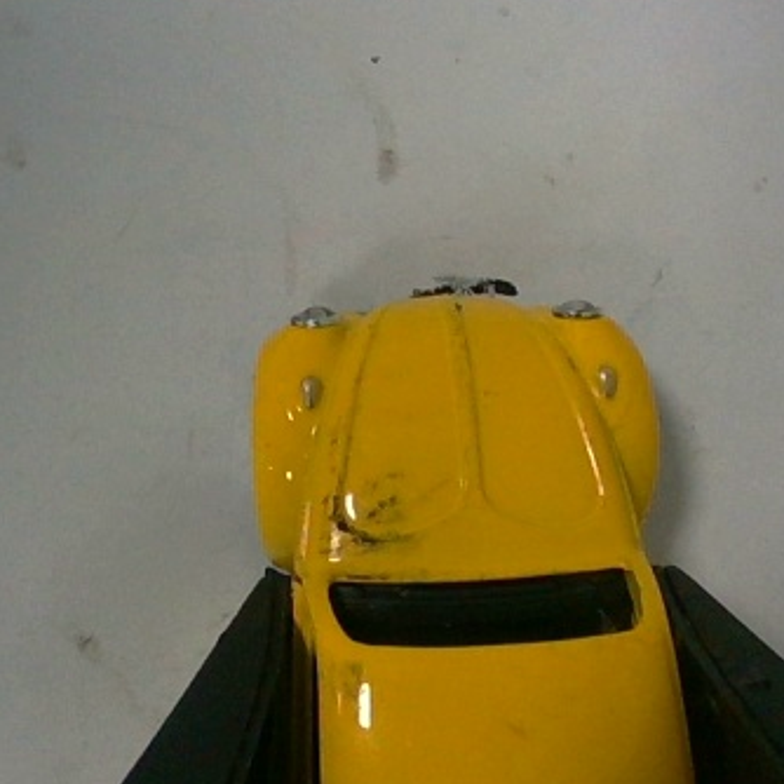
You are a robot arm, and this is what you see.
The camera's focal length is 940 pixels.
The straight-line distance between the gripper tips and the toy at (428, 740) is 0.02 m.
